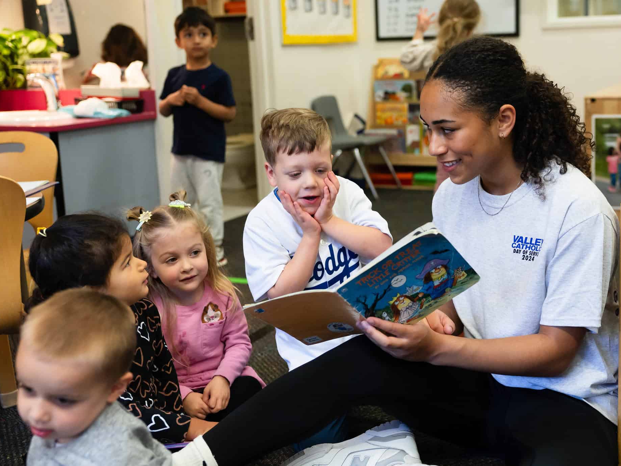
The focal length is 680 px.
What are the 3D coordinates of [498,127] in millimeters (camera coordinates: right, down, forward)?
(336, -189, 1214)

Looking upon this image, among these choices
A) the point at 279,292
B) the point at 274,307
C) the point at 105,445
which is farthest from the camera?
the point at 279,292

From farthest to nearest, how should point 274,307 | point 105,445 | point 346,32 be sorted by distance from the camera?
point 346,32, point 274,307, point 105,445

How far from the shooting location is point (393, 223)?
4019mm

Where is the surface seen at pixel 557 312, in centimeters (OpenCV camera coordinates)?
(42, 14, 116)

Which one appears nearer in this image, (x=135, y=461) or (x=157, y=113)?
(x=135, y=461)

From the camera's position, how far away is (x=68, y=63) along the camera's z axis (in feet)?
12.1

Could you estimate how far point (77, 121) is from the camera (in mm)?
3102

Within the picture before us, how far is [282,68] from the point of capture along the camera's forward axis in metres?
4.47

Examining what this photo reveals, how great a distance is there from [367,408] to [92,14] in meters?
2.81

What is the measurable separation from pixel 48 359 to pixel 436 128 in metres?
0.76

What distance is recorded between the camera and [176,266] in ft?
5.08

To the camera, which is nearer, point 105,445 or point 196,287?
point 105,445

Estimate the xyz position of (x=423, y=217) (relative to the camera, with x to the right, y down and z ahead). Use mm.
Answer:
(692, -93, 4148)

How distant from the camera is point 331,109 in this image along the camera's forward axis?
4.90 meters

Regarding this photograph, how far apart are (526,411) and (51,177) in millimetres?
1933

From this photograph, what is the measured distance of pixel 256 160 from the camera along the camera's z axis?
4832 millimetres

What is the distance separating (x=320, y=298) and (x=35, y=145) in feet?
5.99

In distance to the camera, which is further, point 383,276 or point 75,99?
point 75,99

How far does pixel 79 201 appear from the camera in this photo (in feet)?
10.3

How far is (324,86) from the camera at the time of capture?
16.2 ft

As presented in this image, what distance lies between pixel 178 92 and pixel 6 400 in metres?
1.70

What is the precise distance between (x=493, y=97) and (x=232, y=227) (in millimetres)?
3056
